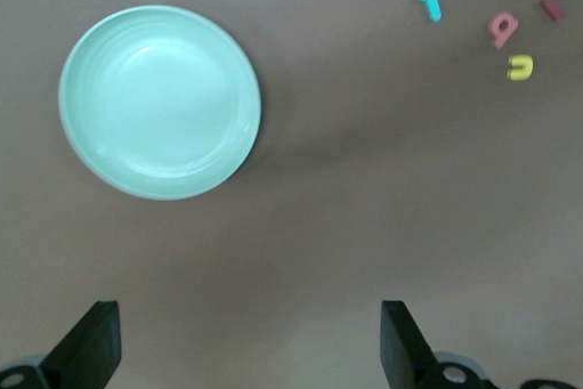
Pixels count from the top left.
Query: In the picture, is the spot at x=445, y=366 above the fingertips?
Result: no
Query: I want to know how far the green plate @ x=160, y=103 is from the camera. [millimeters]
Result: 459
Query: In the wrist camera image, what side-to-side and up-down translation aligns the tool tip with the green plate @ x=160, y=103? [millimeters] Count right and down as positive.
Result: -114, -77
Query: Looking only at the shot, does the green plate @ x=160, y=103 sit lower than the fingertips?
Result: no
